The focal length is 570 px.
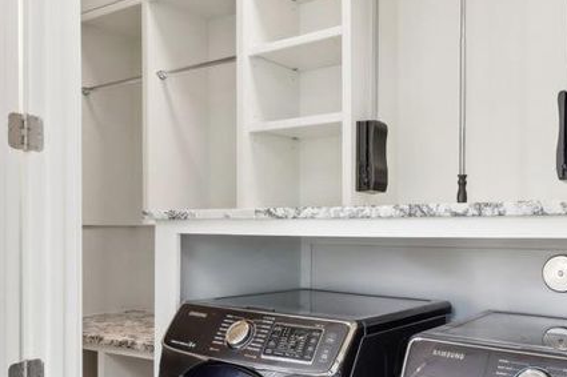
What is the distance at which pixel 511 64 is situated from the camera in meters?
1.82

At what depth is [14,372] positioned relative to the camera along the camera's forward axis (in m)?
1.38

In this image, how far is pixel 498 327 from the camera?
4.29 feet

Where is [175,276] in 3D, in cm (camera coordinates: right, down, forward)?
(-30, 26, 169)

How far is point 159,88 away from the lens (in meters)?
2.64

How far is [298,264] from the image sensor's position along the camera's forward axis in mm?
2130

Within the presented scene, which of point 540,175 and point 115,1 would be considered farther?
point 115,1

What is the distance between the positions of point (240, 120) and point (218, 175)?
1.86ft

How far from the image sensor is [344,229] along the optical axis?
1.32 metres

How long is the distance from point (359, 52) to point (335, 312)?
0.95 meters

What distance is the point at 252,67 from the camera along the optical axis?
7.46ft

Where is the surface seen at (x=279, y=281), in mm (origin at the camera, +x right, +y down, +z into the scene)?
(-7, 338, 2028)

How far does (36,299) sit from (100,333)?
977 millimetres

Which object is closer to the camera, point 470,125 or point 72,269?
point 72,269

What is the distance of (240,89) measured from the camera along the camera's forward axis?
225cm

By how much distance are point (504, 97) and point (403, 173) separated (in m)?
0.44

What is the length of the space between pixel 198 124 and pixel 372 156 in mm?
1099

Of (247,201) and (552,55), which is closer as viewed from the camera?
(552,55)

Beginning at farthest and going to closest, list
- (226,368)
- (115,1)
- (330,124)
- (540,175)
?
1. (115,1)
2. (330,124)
3. (540,175)
4. (226,368)

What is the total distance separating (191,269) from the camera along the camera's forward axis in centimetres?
172

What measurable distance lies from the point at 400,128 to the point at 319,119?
0.31m

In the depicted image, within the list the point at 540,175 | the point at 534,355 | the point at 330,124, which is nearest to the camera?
the point at 534,355

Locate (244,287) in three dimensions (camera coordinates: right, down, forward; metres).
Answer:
(-0.12, 0.33, 1.89)
